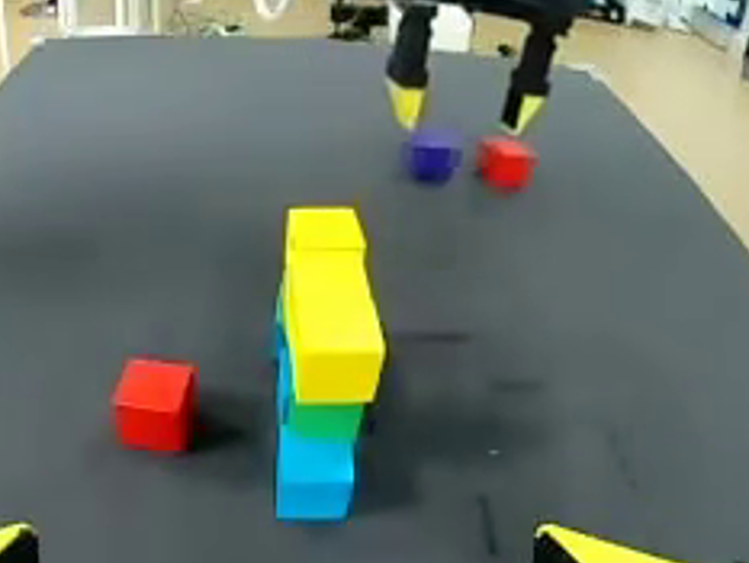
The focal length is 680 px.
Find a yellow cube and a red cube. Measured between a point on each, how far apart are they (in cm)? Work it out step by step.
Yellow cube: pixel (329, 307), depth ~ 25.9 cm
Red cube: pixel (155, 394), depth ~ 29.6 cm
Gap in the image plane ~ 8.5 cm
Depth gap = 29.6 - 25.9 = 3.7 cm
Total distance = sqrt(gap in the image plane**2 + depth gap**2) = sqrt(8.5**2 + 3.7**2) = 9.3 cm
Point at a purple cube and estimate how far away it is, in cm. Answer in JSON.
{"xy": [429, 152], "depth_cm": 50.7}
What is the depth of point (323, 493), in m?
0.274
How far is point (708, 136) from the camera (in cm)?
270.0
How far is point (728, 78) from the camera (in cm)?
349.9
